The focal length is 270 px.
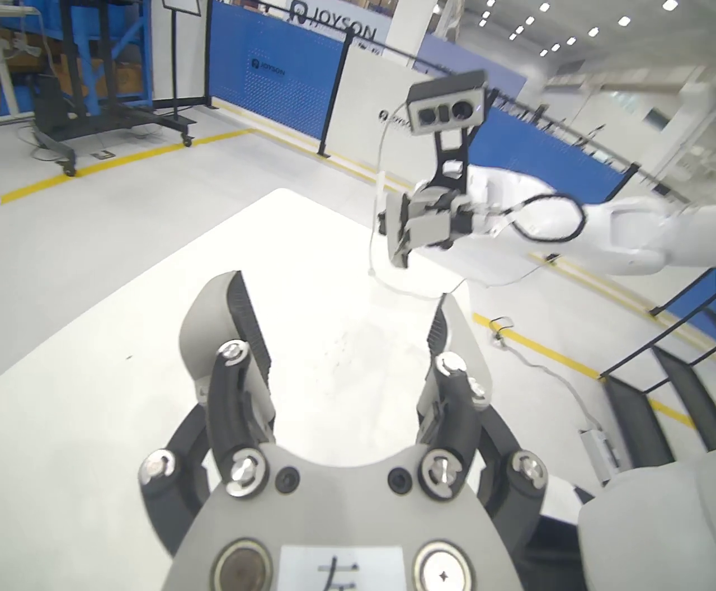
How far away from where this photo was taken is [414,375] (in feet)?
1.481

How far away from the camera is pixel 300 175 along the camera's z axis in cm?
246.5

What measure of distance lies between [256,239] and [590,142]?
3199 mm

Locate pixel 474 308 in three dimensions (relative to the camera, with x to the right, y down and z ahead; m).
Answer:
(0.881, 0.089, 1.844)

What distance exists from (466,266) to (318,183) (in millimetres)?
1521

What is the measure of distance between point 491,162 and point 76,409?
3.184m

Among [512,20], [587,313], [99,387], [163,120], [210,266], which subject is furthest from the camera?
[512,20]

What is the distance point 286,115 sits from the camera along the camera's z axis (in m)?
2.843

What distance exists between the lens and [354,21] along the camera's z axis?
122.27 inches

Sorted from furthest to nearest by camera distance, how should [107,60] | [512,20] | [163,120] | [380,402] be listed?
1. [512,20]
2. [163,120]
3. [107,60]
4. [380,402]

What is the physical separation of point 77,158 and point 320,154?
212.9 centimetres

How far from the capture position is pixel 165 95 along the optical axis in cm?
241.7

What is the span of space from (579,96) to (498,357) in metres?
4.926

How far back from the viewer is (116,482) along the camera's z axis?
9.17 inches

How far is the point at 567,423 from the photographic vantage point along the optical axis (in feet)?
4.525

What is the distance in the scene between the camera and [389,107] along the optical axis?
253.5cm

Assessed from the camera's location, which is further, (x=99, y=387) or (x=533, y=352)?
(x=533, y=352)

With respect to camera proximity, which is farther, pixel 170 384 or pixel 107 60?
pixel 107 60

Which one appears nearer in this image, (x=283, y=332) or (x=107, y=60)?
(x=283, y=332)

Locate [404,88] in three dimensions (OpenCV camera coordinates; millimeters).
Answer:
(527, -1923, 2402)

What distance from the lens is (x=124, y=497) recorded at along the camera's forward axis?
228 millimetres

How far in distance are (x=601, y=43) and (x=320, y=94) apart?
4.569m

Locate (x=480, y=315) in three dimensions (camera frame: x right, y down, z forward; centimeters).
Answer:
(90.6, 13.3, 180.7)
